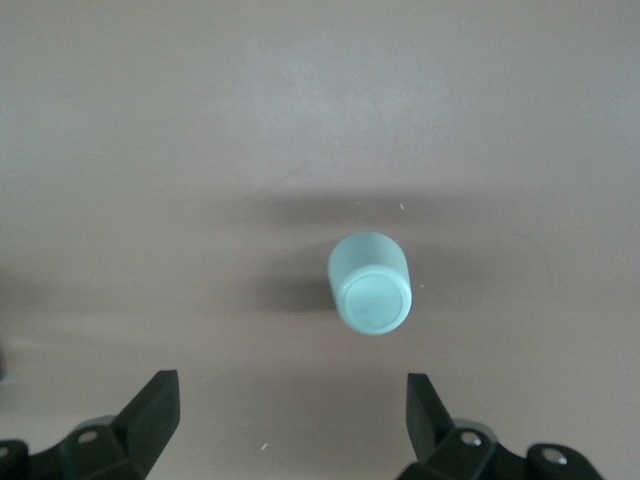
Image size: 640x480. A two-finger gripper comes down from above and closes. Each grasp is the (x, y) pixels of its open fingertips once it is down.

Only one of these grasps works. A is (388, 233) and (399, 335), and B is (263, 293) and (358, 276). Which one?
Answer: A

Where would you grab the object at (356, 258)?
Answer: [[323, 292], [419, 273]]

